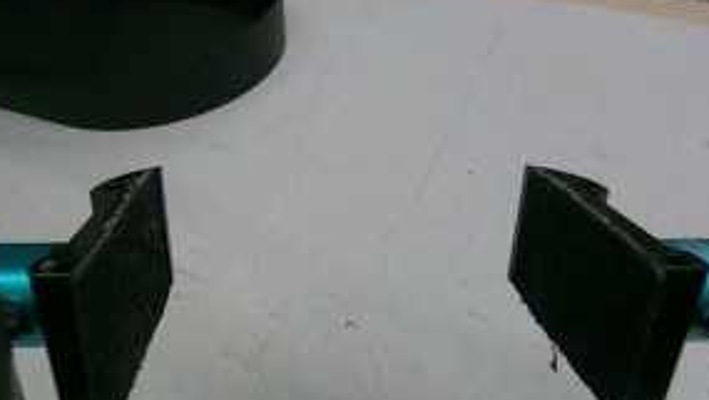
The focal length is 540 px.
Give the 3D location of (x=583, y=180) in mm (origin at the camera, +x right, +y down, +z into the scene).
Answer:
(42, -3, 105)

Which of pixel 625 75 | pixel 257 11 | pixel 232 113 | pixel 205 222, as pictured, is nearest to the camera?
pixel 205 222

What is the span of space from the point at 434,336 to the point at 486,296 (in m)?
0.024

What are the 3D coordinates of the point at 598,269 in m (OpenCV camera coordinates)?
(0.038, 0.011, 0.089)

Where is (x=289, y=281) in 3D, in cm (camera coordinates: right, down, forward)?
(-2.2, 2.8, 18.3)

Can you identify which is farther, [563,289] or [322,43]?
[322,43]

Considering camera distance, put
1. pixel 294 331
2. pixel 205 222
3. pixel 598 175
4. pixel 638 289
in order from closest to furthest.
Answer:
1. pixel 638 289
2. pixel 294 331
3. pixel 205 222
4. pixel 598 175

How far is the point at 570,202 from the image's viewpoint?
97mm

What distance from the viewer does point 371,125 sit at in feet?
0.814

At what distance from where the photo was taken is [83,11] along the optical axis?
33.6 cm

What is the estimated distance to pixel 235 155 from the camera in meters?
0.232

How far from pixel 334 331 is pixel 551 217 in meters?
0.087

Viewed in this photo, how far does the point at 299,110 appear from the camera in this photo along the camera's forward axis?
257 millimetres

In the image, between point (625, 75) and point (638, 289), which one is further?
point (625, 75)

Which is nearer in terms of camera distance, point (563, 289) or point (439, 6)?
point (563, 289)

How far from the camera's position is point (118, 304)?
0.265 feet

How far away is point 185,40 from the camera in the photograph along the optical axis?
30.6 cm

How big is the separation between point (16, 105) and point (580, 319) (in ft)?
0.875

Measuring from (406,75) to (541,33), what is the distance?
8.4 centimetres

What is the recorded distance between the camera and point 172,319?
0.171m

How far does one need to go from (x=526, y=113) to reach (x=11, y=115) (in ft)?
0.811

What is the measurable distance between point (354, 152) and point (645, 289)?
16.5 cm

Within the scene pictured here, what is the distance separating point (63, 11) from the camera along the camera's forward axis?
1.105ft
